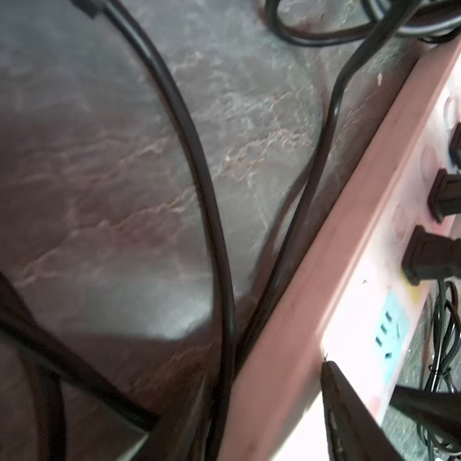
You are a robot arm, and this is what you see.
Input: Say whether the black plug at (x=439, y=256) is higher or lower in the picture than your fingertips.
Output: Higher
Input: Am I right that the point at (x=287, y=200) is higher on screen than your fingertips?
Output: Yes
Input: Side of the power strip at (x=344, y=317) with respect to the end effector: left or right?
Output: Right
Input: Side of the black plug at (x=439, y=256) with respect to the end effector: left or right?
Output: Right
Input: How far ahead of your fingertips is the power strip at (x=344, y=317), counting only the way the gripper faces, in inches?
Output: Approximately 0.6 in
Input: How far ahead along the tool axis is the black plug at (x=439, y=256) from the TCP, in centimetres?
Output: Approximately 4.5 cm
